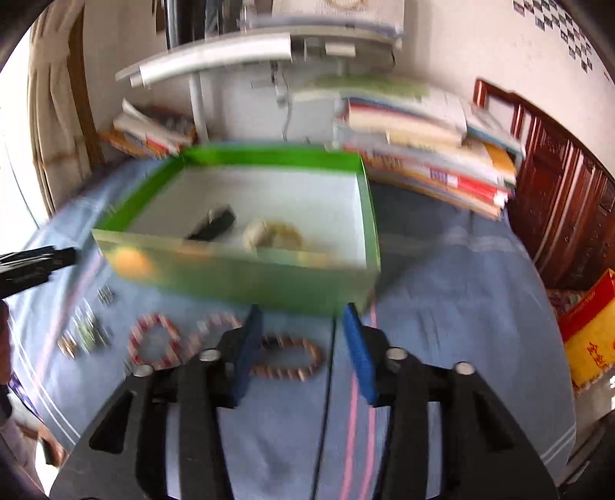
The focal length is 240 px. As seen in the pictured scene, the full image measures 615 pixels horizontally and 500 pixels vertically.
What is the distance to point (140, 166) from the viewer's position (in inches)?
17.82

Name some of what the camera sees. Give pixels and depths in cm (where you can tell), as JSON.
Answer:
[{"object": "red-and-white bead bracelet", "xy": [154, 342]}, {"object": "cream watch", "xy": [271, 239], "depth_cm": 23.6}, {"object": "dark wooden headboard", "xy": [565, 215]}, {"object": "brown bead bracelet", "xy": [288, 360]}, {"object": "green box", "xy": [238, 281], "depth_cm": 18.1}, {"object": "white shelf", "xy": [215, 62], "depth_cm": 21.8}]

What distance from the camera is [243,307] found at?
20.9 centimetres

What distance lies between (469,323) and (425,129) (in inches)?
9.86

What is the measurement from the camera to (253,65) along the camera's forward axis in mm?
431

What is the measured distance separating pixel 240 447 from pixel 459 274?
276 millimetres

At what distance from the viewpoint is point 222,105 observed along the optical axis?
0.518 m

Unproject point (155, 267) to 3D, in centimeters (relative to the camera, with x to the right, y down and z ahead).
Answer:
(-13.6, 1.7, 18.8)

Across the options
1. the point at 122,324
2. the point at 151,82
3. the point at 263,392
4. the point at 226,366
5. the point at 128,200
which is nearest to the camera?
the point at 226,366

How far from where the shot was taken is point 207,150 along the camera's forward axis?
0.310m

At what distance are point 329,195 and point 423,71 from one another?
409 millimetres

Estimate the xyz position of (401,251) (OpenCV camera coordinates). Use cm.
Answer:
(11.3, 0.2, 25.8)

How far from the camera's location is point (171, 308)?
8.02 inches

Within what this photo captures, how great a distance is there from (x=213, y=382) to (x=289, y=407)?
0.369 ft

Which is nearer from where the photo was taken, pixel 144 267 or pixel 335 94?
pixel 144 267

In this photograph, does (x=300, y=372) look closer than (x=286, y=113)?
Yes

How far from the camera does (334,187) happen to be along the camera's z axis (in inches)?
12.99

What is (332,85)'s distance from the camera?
0.919ft
